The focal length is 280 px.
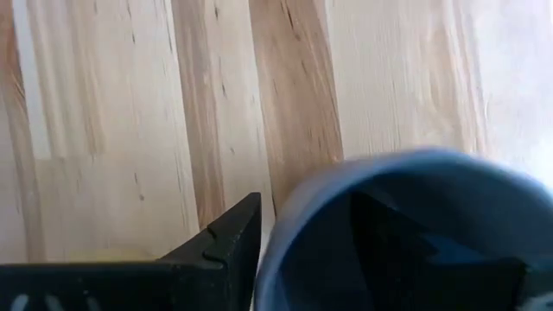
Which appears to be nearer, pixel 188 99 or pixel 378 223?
pixel 378 223

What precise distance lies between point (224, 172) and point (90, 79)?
93 millimetres

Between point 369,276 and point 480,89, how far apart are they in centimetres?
14.3

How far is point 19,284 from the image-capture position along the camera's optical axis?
0.113 ft

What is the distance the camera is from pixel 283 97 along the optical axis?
16.2 centimetres

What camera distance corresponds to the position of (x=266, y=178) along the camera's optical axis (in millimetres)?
162

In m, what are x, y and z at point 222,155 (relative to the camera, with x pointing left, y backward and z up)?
(0.034, -0.161, 0.001)

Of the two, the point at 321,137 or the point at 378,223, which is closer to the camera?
the point at 378,223

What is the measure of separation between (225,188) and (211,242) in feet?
0.319

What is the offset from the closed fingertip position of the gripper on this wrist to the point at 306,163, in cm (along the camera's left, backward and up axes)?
(-0.4, -5.3, 1.4)

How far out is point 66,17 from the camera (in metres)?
0.157

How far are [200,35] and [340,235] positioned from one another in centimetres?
13.9

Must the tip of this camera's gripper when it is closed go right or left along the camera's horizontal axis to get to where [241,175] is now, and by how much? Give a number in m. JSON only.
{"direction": "left", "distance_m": 0.034}

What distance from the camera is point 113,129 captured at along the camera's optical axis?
0.520 feet

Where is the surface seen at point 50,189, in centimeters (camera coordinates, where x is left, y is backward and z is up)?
(13.2, -15.8, -1.9)

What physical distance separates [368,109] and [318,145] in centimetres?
3.6

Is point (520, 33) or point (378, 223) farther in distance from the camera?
point (520, 33)

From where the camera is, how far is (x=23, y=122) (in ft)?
0.514

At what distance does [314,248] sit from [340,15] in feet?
0.443

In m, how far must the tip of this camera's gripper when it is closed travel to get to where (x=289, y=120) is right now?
0.066

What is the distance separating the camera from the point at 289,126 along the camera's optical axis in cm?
16.2

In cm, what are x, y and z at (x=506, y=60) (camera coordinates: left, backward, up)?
(-13.4, -16.6, 5.7)

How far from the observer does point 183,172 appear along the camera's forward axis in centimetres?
16.0

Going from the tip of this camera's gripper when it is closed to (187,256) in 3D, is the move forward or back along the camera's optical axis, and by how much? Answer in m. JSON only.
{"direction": "back", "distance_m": 0.050}

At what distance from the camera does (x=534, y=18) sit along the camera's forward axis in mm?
166
